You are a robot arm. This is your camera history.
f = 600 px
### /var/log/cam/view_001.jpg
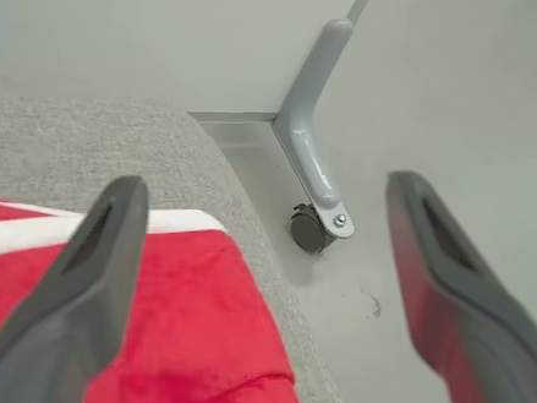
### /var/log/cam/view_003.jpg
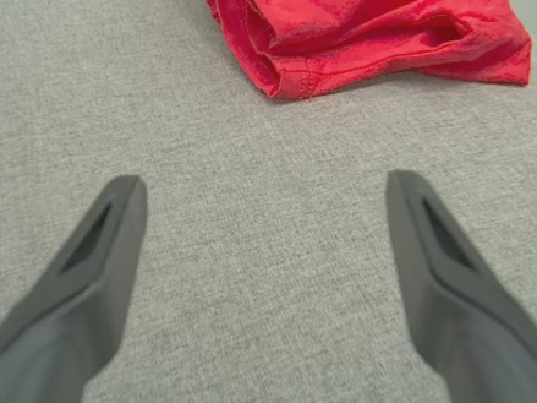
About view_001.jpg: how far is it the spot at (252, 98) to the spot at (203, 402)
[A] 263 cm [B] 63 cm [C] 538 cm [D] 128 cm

B

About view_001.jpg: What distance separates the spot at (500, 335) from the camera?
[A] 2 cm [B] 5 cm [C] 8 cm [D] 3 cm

C

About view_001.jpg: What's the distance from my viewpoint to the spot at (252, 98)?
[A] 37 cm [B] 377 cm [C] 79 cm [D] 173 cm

C

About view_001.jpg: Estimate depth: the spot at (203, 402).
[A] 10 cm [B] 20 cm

B

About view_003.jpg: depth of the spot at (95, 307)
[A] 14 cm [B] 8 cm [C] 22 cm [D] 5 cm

B

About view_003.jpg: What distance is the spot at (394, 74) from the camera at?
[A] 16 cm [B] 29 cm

B

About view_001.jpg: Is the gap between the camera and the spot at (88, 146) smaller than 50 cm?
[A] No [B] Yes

B

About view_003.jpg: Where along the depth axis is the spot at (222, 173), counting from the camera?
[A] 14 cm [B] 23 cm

B

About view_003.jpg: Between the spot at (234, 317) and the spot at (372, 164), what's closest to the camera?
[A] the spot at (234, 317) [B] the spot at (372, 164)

A

